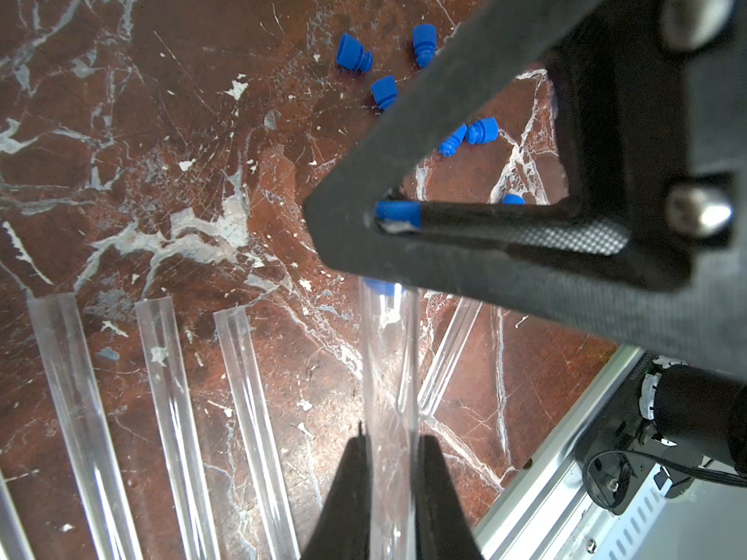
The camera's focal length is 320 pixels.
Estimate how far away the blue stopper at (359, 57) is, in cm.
18.5
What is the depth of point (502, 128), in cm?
24.8
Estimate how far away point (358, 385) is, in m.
0.204
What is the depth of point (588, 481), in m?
0.252
